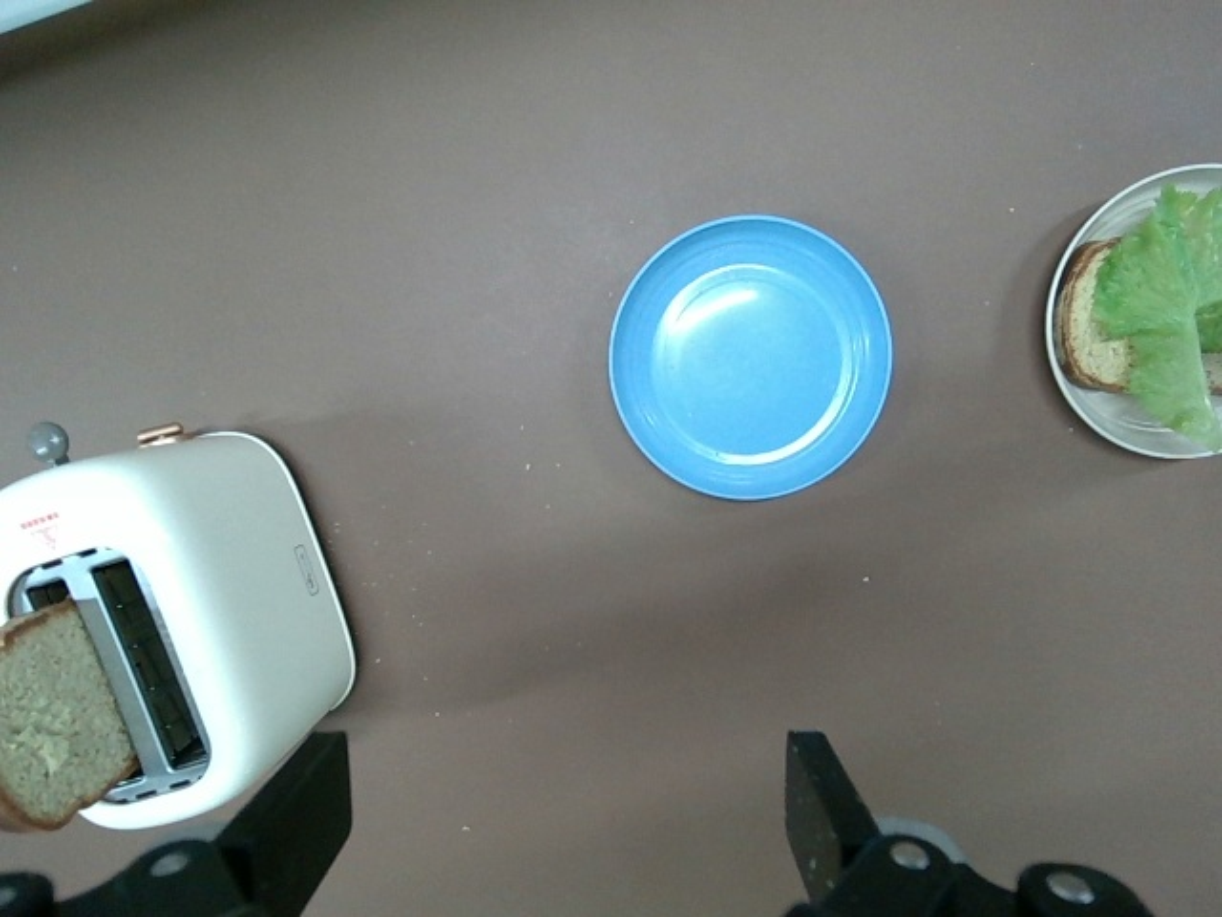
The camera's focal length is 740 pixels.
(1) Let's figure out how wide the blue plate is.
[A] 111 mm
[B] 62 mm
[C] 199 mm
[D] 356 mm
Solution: C
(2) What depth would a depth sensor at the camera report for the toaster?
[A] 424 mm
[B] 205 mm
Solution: A
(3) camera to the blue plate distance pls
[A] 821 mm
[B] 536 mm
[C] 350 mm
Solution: B
